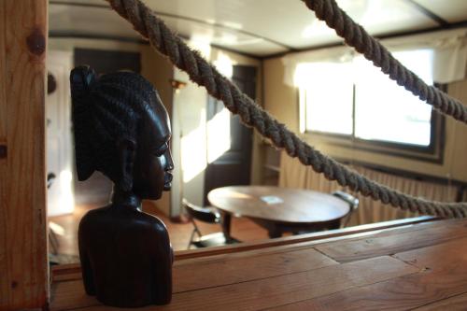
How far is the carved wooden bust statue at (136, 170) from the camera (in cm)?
63.4
